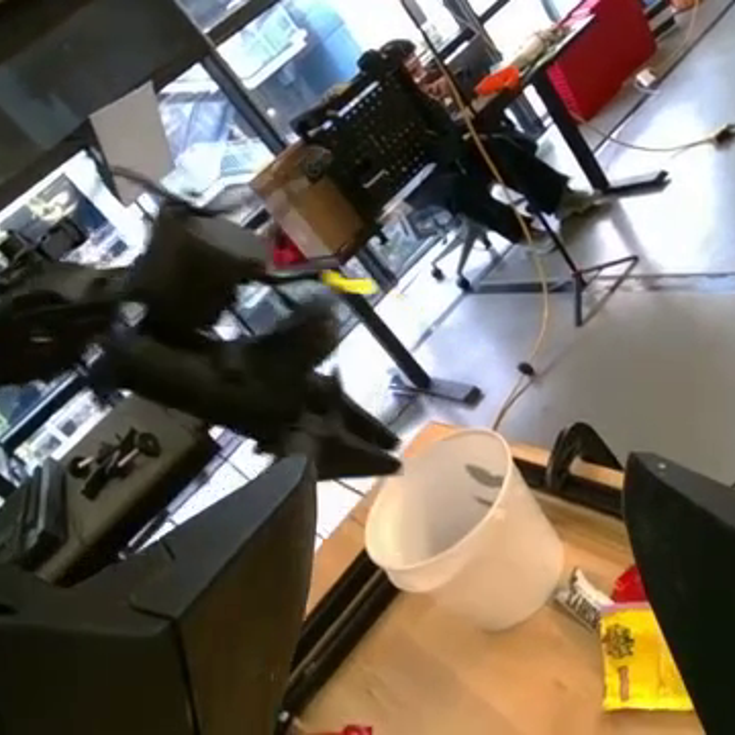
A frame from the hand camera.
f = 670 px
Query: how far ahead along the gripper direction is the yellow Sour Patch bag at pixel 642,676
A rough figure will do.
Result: approximately 25 centimetres
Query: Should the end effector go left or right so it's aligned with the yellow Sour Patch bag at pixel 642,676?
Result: right
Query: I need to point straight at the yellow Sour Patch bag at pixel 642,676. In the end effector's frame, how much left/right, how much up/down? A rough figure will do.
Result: right by 14 centimetres, down by 29 centimetres
